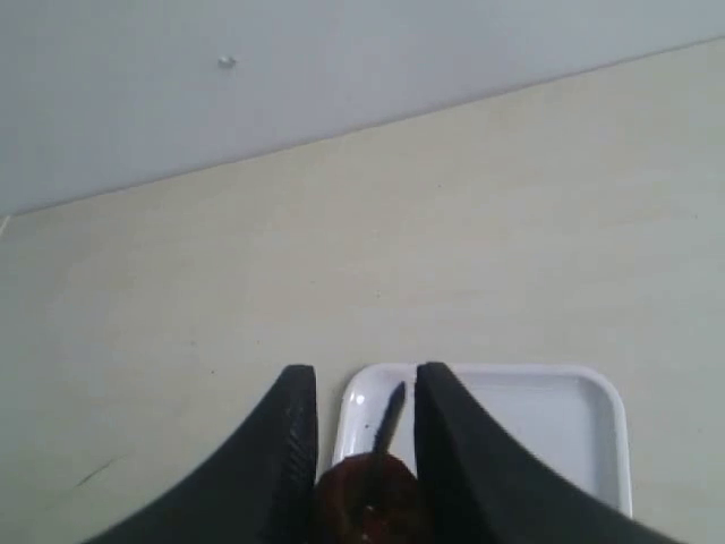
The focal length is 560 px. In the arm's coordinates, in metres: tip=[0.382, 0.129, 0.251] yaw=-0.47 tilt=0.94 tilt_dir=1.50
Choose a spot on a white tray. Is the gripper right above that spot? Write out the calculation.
White tray: at (562, 410)
Going straight down, the gripper lands at: (567, 500)
Offset right in the image ≈ 0.005 m
Offset up in the image ≈ 0.052 m
Image right, in the arm's axes = (cos(yaw), sin(yaw)) = (cos(-0.47), sin(-0.47)) = (0.892, -0.453)
Image up, in the arm's axes = (-sin(yaw), cos(yaw)) = (0.453, 0.892)
Move = offset right × image right + offset up × image up = 0.005 × (0.892, -0.453) + 0.052 × (0.453, 0.892) = (0.028, 0.044) m
Goal = tip + move = (0.382, 0.129) + (0.028, 0.044) = (0.410, 0.173) m
Length of the move = √(0.028² + 0.044²) = 0.052 m
Lined up (within 0.02 m)? 0.052 ≥ 0.02, so no
